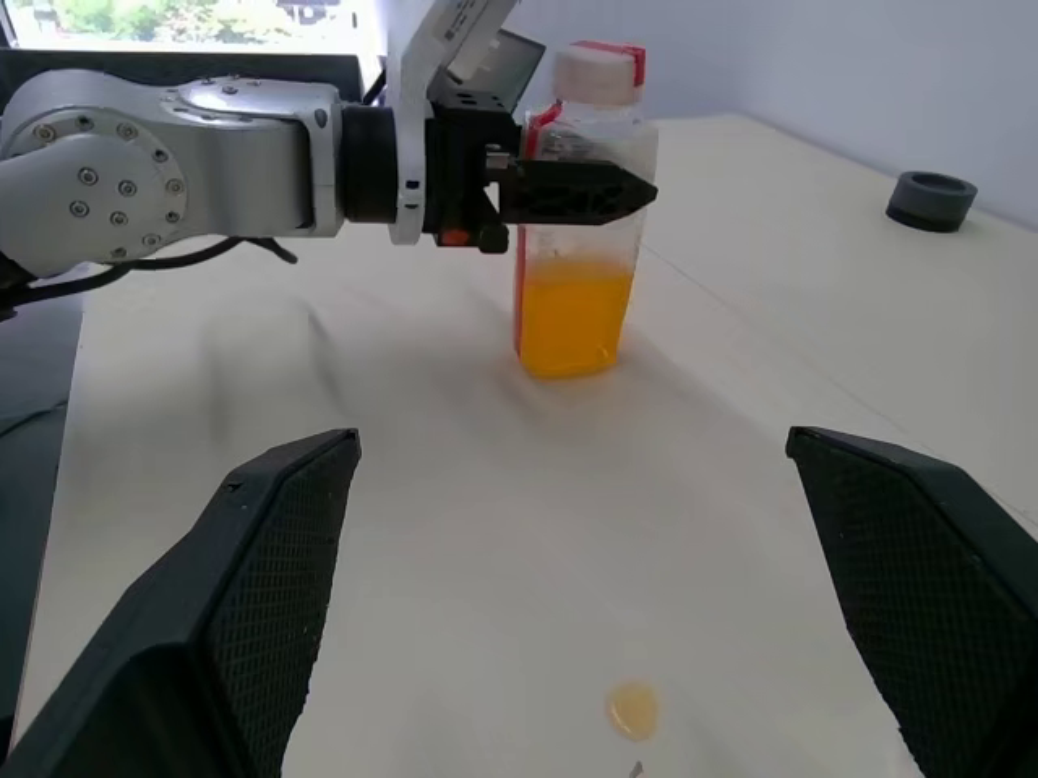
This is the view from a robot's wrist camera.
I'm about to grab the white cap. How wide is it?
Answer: A gripper closing on the white cap needs an opening of about 2.5 cm.
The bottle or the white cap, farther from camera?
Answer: Between the bottle and the white cap, the greater distance from the camera belongs to the bottle.
